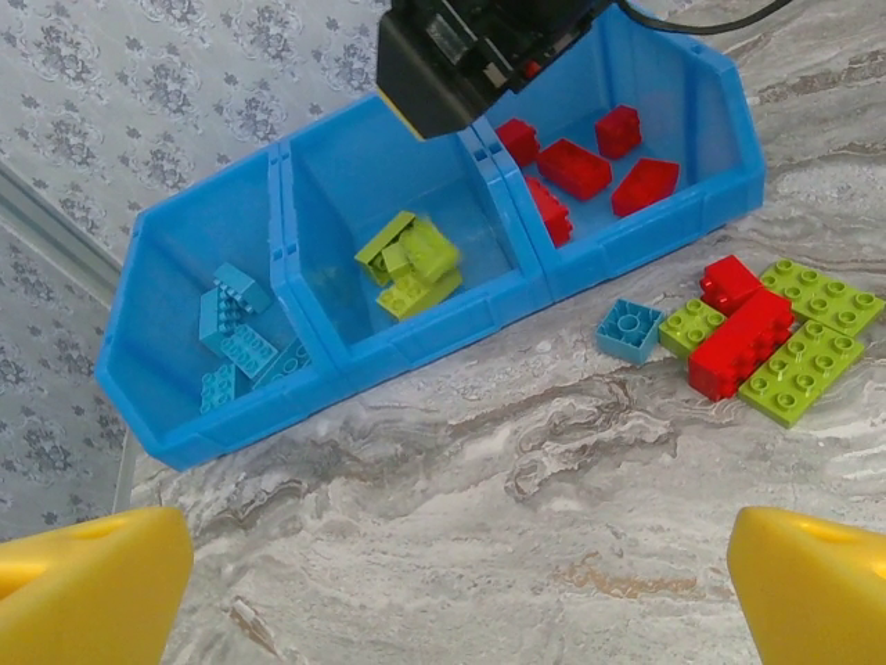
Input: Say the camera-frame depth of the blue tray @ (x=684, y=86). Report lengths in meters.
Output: Around 0.367 m.
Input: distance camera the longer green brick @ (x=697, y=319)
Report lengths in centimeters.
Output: I'd say 33.4 cm.
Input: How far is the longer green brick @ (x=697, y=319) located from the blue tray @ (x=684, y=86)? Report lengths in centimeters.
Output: Around 16.3 cm.
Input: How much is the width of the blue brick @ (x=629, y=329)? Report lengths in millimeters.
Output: Just about 36 mm.
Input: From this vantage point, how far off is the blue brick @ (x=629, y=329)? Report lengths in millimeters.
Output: That's 355 mm.
